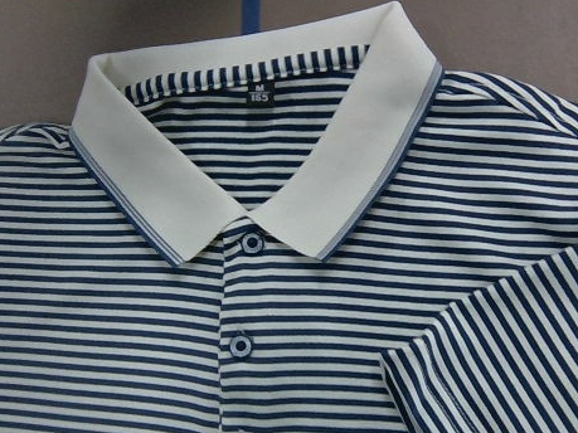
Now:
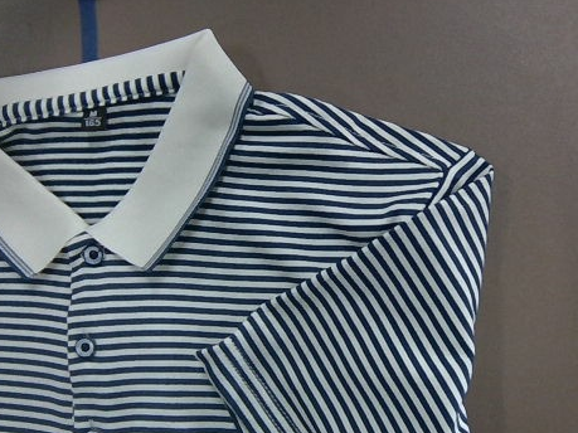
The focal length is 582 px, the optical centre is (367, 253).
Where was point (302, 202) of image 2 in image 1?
[498, 191]
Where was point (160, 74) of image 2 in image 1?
[340, 48]
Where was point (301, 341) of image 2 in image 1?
[496, 348]
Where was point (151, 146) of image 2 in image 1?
[323, 126]
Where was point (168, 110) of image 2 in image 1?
[346, 87]
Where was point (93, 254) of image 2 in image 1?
[252, 242]
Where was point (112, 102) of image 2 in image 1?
[282, 76]
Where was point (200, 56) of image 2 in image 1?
[388, 29]
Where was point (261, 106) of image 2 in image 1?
[452, 86]
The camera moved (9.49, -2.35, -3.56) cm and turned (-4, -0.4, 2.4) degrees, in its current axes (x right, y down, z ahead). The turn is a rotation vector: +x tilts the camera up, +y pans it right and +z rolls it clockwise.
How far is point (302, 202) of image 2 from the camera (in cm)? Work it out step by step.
In image 1: (498, 191)
Lens distortion: small
Corrected for the turn = (498, 191) rotated by (4, 0.4, -2.4) degrees = (500, 144)
Parallax in x = 500 - 302 = 198 px
Pixels from centre = 500 - 367 = 133 px
Depth = (focal length * move right - pixels from centre * move ahead) / parallax = (582 * 9.49 - 133 * (-3.56)) / 198 = (5523.18 - (-473.48)) / 198 = 5996.66 / 198 = 30.3 cm
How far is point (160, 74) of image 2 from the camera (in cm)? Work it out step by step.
In image 1: (340, 48)
Lens distortion: small
Corrected for the turn = (340, 48) rotated by (4, 0.4, -2.4) degrees = (334, 2)
Parallax in x = 334 - 160 = 174 px
Pixels from centre = 334 - 367 = -33 px
Depth = (focal length * move right - pixels from centre * move ahead) / parallax = (582 * 9.49 - (-33) * (-3.56)) / 174 = (5523.18 - 117.48) / 174 = 5405.7 / 174 = 31.1 cm
